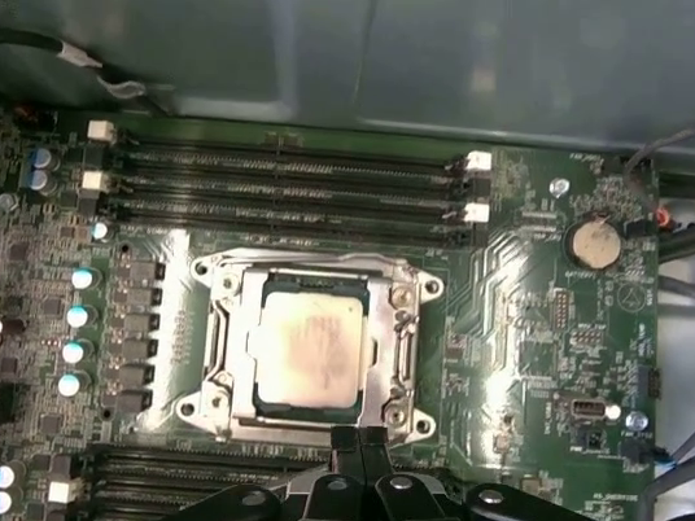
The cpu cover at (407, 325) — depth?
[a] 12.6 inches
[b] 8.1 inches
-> b
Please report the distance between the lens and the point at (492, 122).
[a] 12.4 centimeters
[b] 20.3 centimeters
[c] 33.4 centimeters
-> b
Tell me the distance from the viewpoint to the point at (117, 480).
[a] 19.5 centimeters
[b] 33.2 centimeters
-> a
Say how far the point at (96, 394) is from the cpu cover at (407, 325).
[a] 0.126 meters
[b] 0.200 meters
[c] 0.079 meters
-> a
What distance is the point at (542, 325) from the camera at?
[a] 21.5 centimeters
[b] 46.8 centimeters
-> a
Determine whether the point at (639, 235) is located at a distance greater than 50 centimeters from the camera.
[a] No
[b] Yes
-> a
